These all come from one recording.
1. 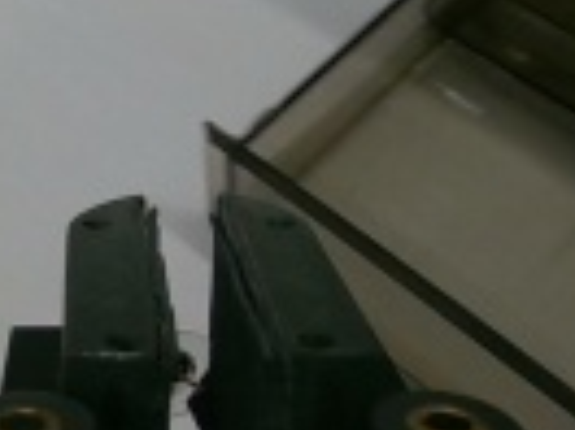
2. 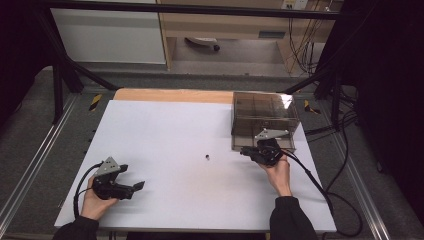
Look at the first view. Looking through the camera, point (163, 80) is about 0.20 meters away.
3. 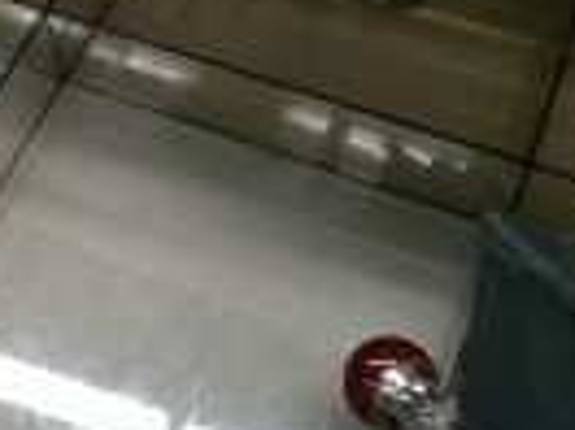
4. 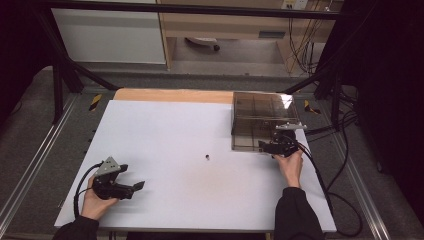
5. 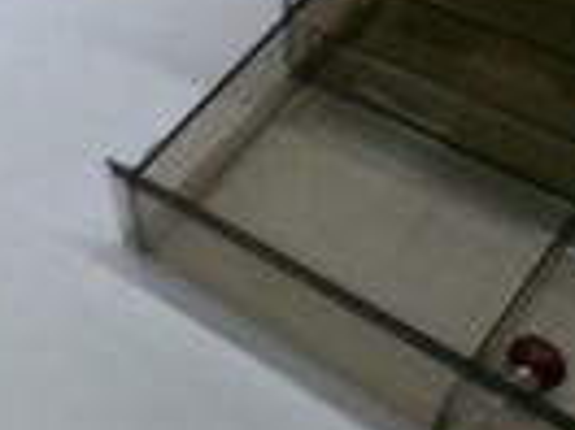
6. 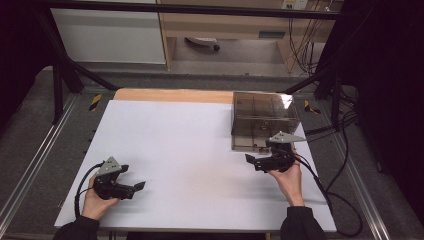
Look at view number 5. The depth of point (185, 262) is 0.20 meters.
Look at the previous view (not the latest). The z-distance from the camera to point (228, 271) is 0.19 meters.
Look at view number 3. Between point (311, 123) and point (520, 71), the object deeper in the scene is point (311, 123).
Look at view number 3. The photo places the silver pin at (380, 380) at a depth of 0.12 meters.
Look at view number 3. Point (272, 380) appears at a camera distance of 0.14 meters.
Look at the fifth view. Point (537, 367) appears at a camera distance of 0.19 meters.
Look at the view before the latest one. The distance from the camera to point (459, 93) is 0.22 meters.
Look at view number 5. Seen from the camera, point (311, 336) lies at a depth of 0.19 meters.
